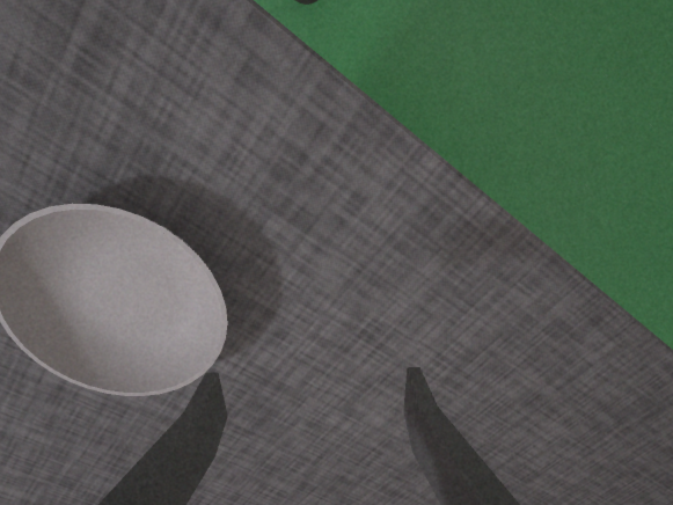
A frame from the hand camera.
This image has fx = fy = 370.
Question: Need the farther of the surface at column 624, row 378 and the bowl located at column 107, row 299 from the camera.
[1] the bowl located at column 107, row 299 [2] the surface at column 624, row 378
Answer: [2] the surface at column 624, row 378

Question: Is the surface at column 205, row 294 in front of the surface at column 264, row 355, as seen from the camera?
[1] No [2] Yes
Answer: [2] Yes

Question: Find the depth of the surface at column 333, row 285.
[1] 0.24 metres [2] 0.09 metres [3] 0.15 metres [4] 0.41 metres
Answer: [1] 0.24 metres

